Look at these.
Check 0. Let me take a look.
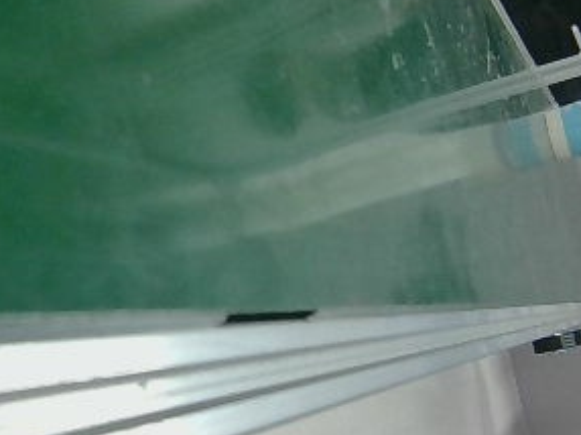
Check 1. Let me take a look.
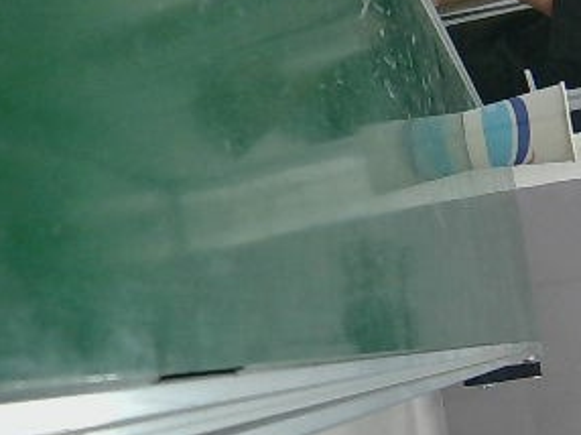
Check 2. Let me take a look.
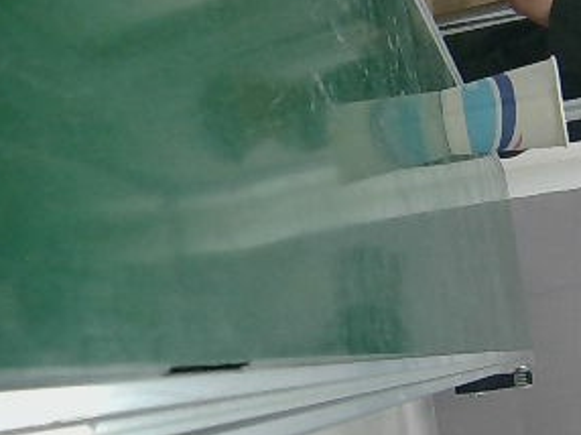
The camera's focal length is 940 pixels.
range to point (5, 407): 12 centimeters
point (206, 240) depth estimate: 20 centimeters
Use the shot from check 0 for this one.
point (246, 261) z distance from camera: 17 centimeters
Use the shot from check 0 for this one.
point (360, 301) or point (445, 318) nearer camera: point (360, 301)
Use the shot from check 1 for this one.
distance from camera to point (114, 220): 16 centimeters
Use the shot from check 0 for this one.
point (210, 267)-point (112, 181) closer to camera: point (112, 181)
